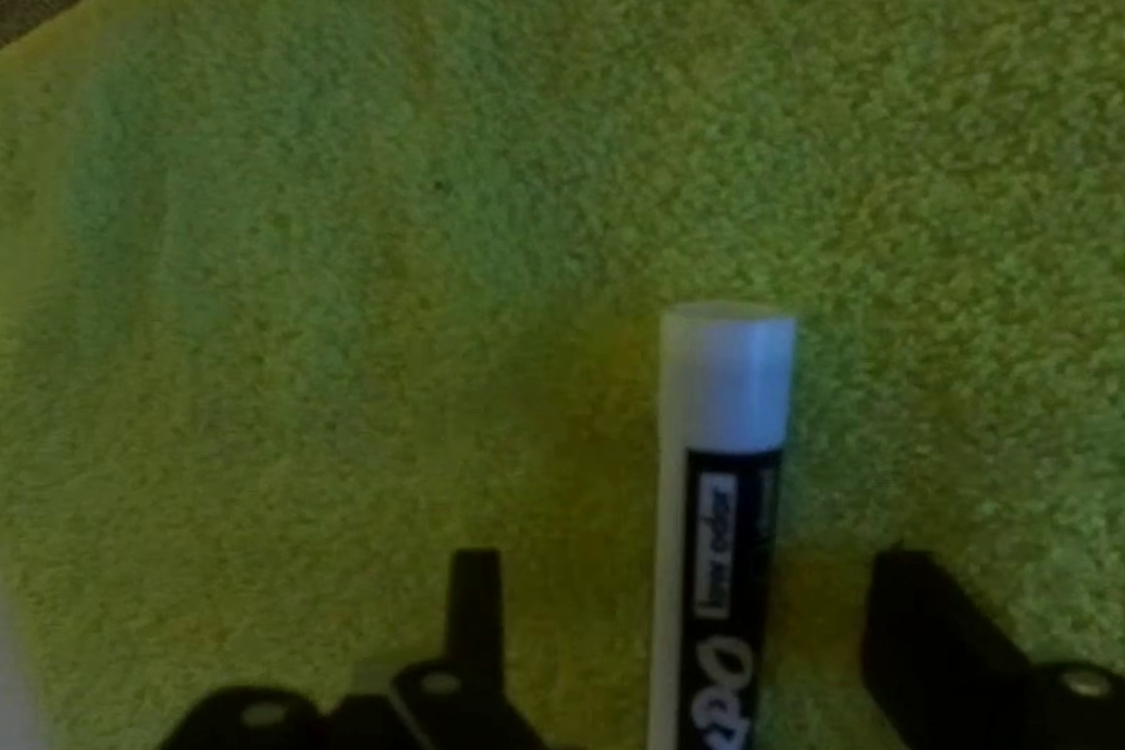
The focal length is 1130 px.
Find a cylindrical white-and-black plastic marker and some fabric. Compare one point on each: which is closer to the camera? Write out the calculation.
Cylindrical white-and-black plastic marker: pixel (723, 338), depth ≈ 16.6 cm
Fabric: pixel (314, 208), depth ≈ 20.0 cm
Comparison: 16.6 < 20.0
Answer: cylindrical white-and-black plastic marker
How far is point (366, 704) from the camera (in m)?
0.128
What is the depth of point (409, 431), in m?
0.205
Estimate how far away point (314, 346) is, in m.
0.209
